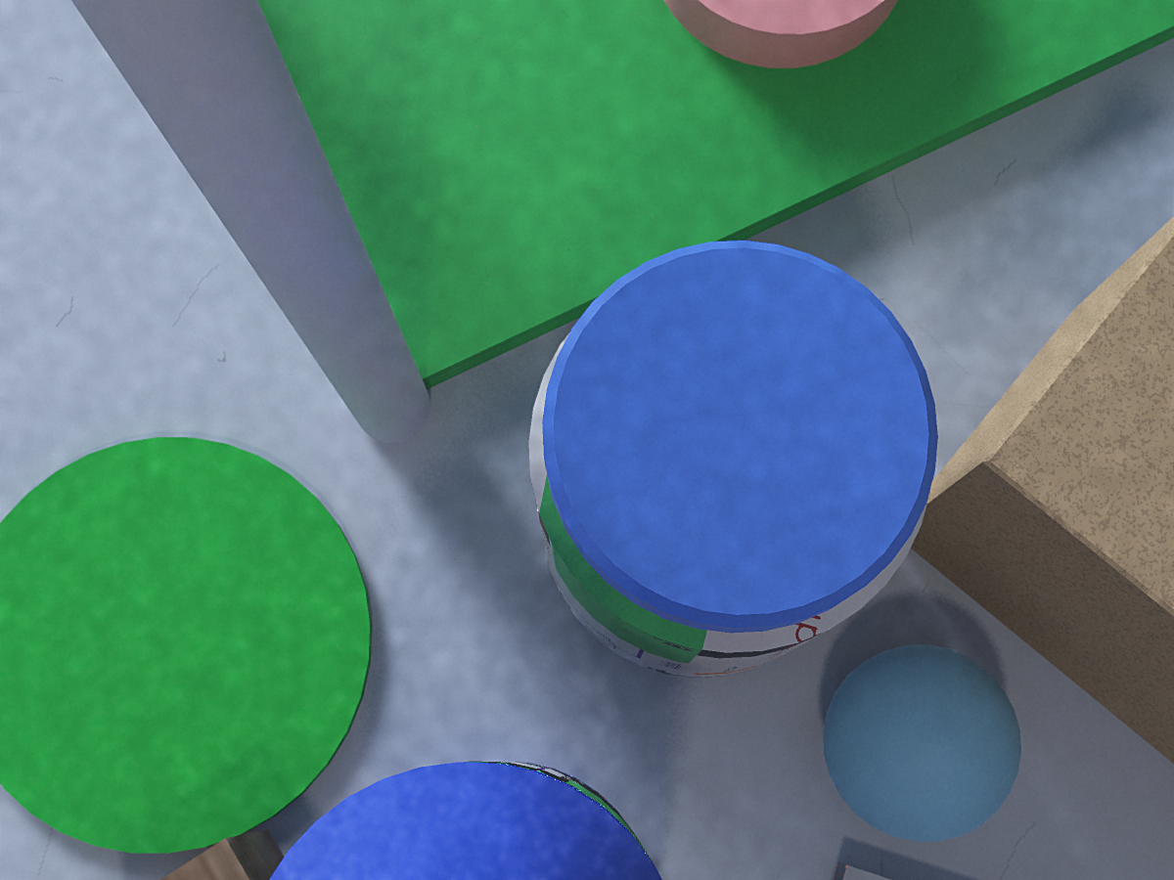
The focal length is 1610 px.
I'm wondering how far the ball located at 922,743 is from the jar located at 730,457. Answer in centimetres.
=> about 9.6 cm
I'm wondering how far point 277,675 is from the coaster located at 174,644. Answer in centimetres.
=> about 2.5 cm
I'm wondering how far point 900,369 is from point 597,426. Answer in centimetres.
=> about 5.3 cm
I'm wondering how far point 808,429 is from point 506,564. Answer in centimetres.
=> about 12.7 cm
